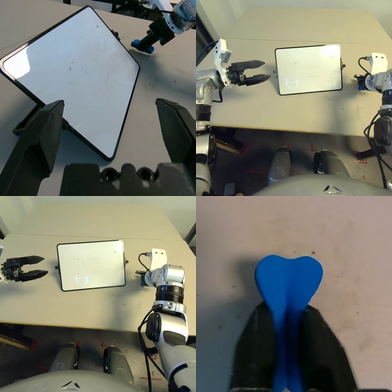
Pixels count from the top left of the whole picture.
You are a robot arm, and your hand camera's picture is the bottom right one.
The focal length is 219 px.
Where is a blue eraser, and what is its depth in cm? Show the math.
Location: (289, 280)
Edges: (283, 390), (289, 258)
Apparent span = √((289 − 283)² + (390 − 258)²) = 132 px
Physical span ≈ 6.3 cm
Depth = focal length × physical span / apparent span = 219 × 6.3 / 132 = 10.5 cm
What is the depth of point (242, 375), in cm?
7.4
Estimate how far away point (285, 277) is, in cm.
10.4
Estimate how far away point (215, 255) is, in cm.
12.0
